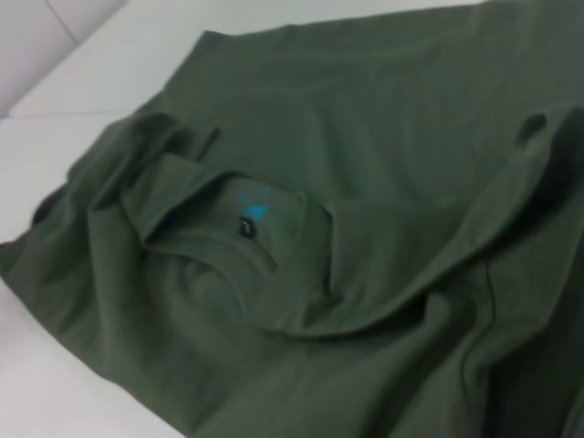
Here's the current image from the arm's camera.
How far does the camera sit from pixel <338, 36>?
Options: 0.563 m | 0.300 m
0.563 m

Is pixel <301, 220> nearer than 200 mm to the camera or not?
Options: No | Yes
No

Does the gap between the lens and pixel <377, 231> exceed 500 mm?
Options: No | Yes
No

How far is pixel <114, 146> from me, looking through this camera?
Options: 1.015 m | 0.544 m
0.544 m

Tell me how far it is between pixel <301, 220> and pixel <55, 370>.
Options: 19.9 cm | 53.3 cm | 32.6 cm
19.9 cm

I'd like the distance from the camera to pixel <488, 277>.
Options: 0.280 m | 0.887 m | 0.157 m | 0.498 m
0.280 m

